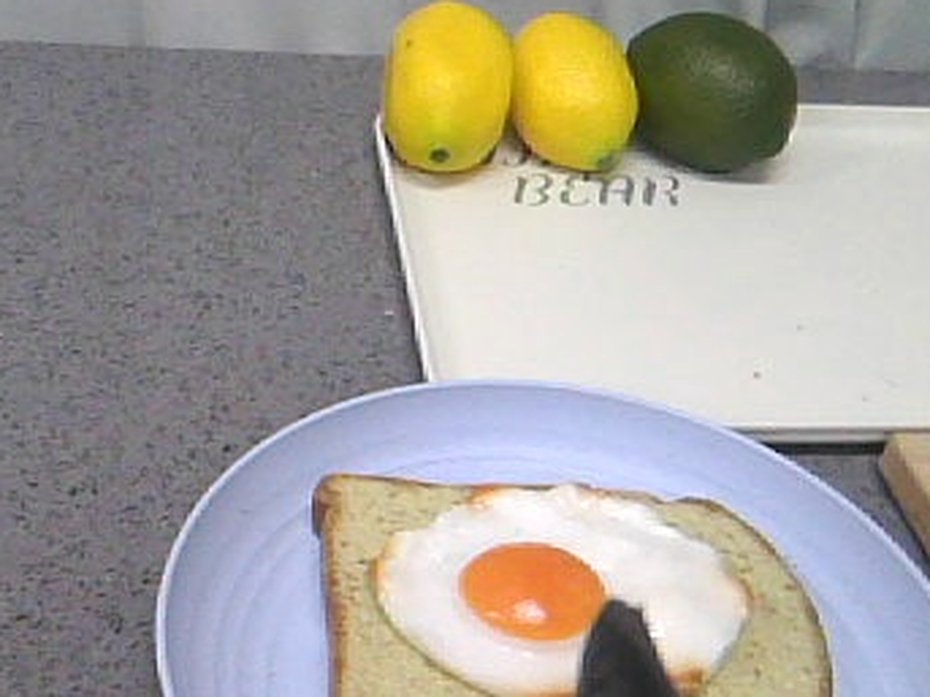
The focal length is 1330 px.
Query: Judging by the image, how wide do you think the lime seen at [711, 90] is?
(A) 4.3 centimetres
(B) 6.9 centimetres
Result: (B)
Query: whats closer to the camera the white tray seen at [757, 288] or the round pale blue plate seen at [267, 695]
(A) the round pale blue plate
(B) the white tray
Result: (A)
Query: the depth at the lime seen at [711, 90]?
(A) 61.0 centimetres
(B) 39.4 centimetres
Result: (A)
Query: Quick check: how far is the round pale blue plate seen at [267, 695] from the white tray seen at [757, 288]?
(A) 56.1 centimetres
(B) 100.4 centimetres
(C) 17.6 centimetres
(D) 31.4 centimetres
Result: (D)
